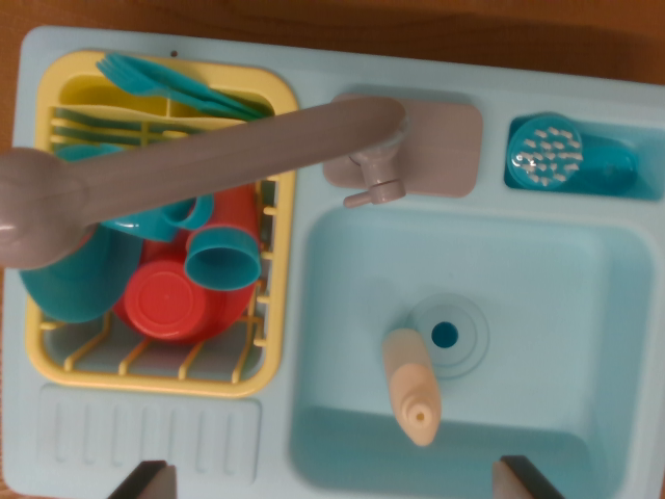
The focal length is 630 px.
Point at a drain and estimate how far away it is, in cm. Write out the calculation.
Location: (451, 324)
Endpoints: (431, 296), (473, 368)
Apparent span = √((473 − 431)² + (368 − 296)²) = 83 px
Real span ≈ 5.7 cm
Depth = focal length × real span / apparent span = 630 × 5.7 / 83 = 43.3 cm
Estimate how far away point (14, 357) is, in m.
0.363
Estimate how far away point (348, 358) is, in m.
0.431
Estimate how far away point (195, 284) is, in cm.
36.7
